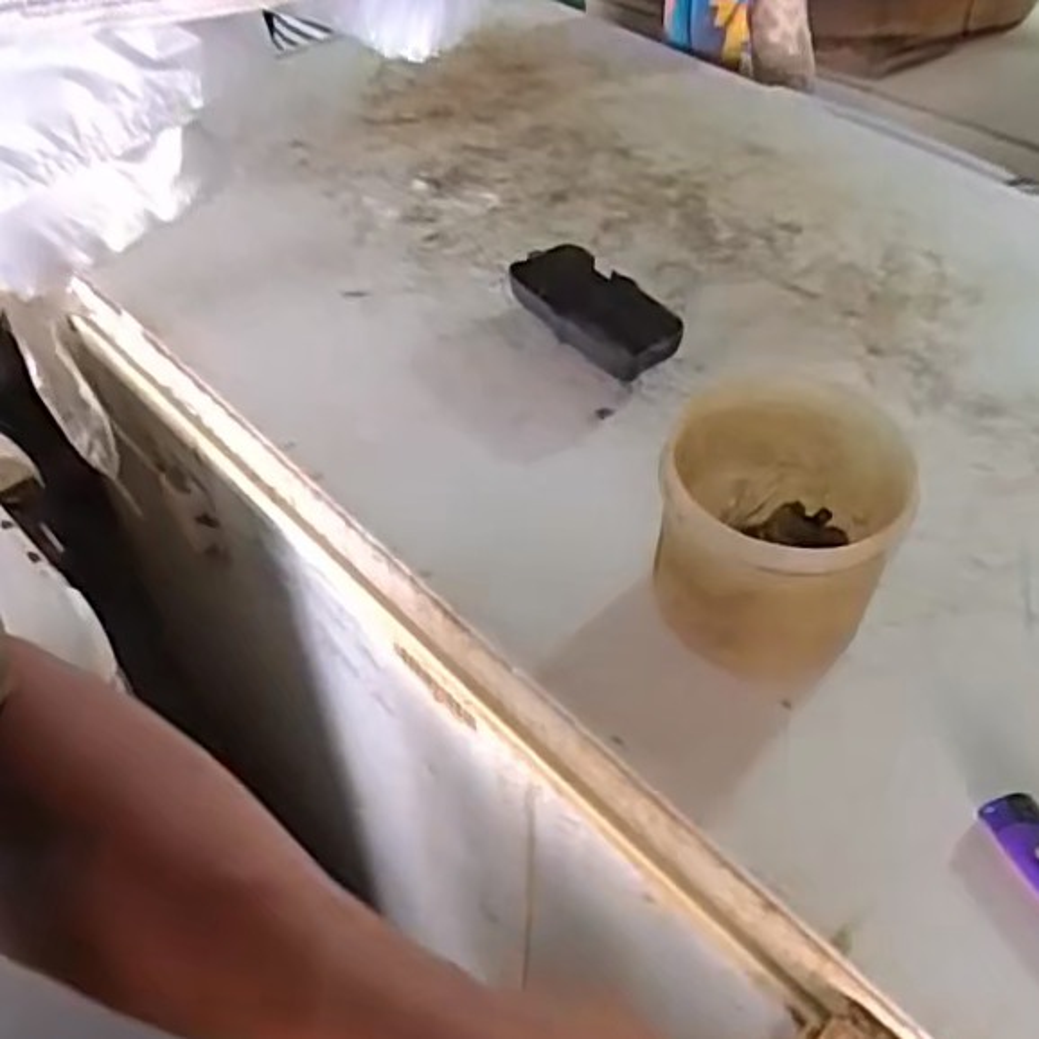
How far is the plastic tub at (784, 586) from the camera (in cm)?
42.6
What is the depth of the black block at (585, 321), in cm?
56.9
